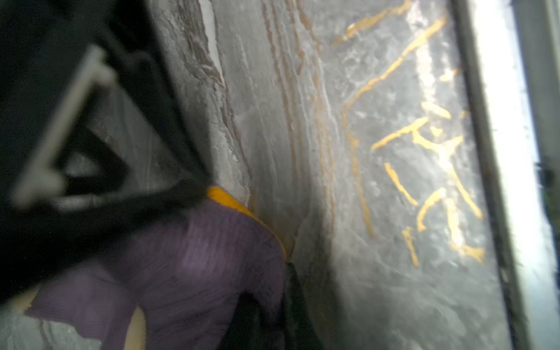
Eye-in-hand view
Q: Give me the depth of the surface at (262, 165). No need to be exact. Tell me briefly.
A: Estimated at 0.10 m.
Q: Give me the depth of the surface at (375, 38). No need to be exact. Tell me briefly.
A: Estimated at 0.07 m.
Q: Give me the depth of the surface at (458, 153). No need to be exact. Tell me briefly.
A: Estimated at 0.07 m.
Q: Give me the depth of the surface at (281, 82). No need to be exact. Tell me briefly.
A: Estimated at 0.09 m.
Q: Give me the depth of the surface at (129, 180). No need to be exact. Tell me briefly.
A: Estimated at 0.13 m.
